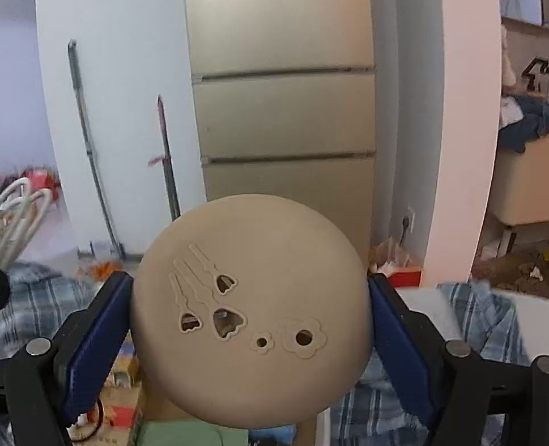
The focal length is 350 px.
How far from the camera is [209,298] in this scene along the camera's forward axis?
4.16 inches

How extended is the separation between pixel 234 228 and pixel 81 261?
2009 millimetres

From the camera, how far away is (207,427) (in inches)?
9.35

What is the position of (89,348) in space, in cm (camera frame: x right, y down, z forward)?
(-4.6, 3.4, 7.6)

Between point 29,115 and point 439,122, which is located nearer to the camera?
point 439,122

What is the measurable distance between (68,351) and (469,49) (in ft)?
3.990

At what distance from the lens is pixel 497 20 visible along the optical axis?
0.834 metres

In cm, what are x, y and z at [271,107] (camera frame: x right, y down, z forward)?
(-0.7, -31.9, 93.4)

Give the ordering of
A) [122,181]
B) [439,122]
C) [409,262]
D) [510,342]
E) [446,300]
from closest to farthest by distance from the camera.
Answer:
[510,342]
[446,300]
[439,122]
[409,262]
[122,181]

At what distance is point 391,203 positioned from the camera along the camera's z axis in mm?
1632

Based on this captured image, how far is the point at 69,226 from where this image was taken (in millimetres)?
2203

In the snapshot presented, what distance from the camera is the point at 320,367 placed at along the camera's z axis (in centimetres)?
9.5

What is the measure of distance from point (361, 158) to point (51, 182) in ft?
8.986

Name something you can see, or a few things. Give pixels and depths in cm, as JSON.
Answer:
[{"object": "tall gold-coloured refrigerator", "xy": [280, 20], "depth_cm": 82.1}]

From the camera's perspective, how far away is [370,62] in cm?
86.9

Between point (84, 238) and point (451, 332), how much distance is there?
6.243 ft

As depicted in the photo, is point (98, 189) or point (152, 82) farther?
point (98, 189)

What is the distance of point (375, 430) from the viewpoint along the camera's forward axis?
0.251 meters
